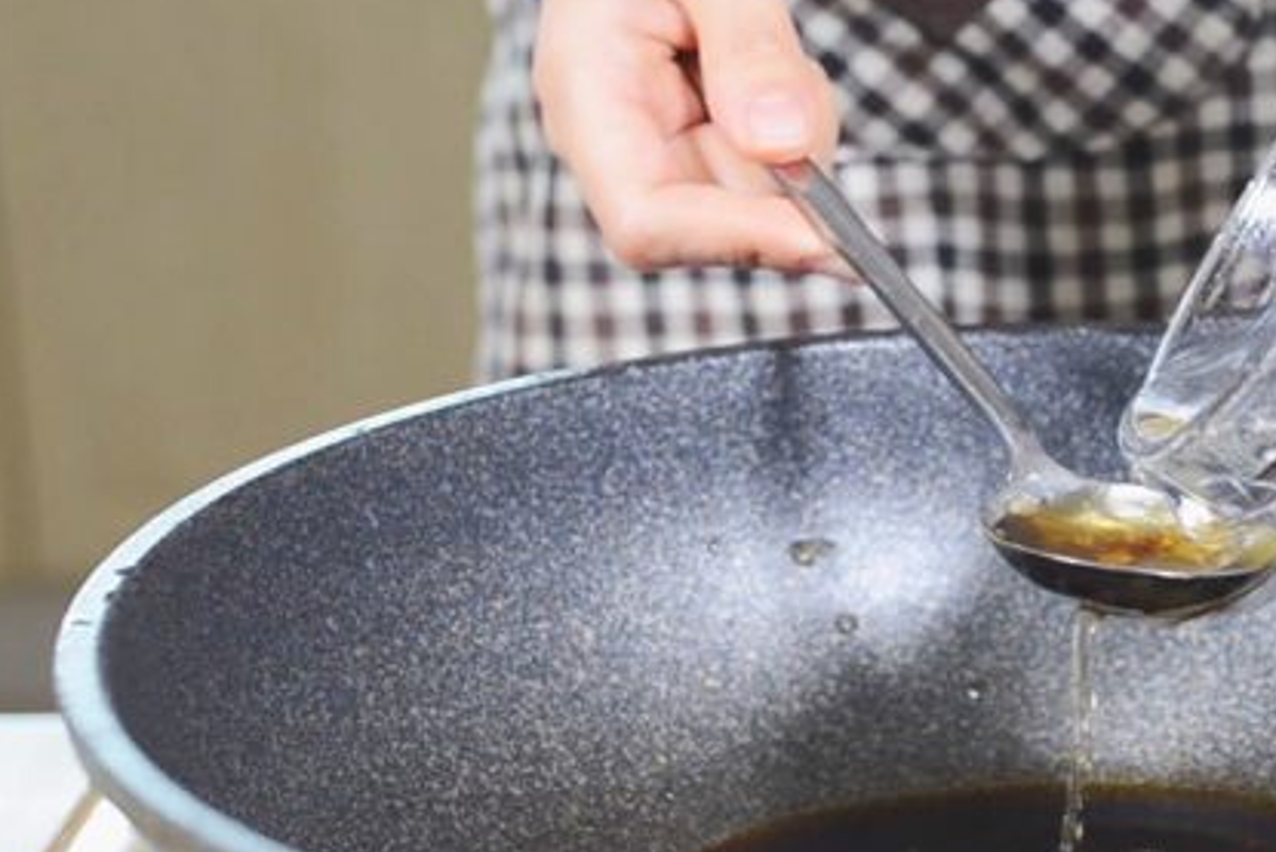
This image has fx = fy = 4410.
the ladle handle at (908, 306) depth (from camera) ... 828mm
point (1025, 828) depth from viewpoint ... 834mm
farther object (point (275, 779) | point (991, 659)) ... Point (991, 659)
